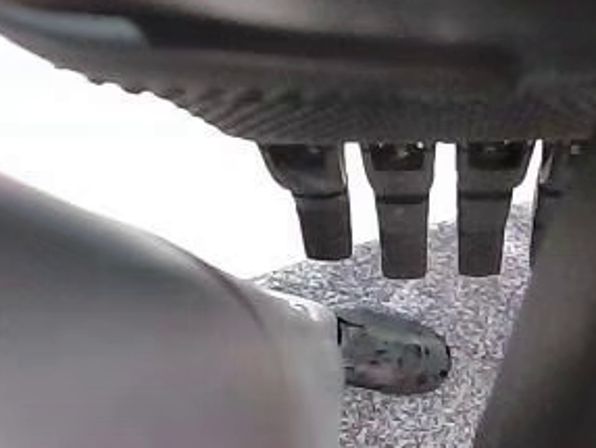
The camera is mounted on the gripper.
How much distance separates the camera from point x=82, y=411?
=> I'd estimate 11.0 cm.
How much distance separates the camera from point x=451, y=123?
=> I'd estimate 7.7 cm.
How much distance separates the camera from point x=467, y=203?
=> I'd estimate 13.9 cm.
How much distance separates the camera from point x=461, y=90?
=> I'd estimate 6.5 cm.
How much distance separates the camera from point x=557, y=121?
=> I'd estimate 7.2 cm.
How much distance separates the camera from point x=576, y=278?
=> I'd estimate 6.7 cm.
